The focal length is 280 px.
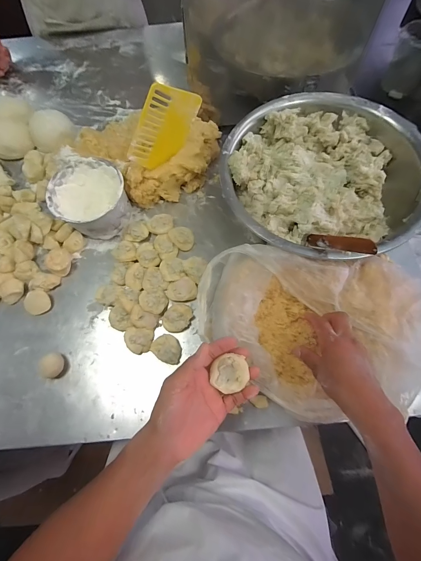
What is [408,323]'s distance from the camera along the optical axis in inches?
16.95

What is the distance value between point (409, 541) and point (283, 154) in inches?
24.56

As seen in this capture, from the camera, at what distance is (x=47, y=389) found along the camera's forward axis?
20.96 inches

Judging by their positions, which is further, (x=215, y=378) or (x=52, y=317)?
(x=52, y=317)

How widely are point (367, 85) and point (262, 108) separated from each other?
2.13 m

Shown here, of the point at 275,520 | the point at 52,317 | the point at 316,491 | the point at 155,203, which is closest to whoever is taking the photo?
the point at 275,520

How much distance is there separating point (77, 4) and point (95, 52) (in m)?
0.12

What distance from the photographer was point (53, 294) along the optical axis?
59.3 centimetres

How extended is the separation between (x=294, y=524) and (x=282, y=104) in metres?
0.78

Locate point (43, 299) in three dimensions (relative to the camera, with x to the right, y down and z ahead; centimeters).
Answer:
(-33.5, 3.9, 56.4)

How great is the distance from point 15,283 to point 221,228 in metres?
0.45

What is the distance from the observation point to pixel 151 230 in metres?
0.61

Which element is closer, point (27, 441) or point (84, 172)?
point (27, 441)

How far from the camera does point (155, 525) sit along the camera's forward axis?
0.37m

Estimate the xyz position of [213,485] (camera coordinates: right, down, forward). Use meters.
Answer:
(0.004, 0.356, 0.486)

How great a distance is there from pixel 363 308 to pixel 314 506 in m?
0.36

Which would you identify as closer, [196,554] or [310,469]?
[196,554]

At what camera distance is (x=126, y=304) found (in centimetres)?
54.5

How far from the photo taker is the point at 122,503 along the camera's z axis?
31.4 centimetres

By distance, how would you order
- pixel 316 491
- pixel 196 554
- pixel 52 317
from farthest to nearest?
pixel 52 317 → pixel 316 491 → pixel 196 554

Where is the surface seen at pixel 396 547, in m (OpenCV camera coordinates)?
(0.221, 0.318, 0.333)

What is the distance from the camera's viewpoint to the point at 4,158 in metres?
0.73

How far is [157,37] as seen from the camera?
957mm
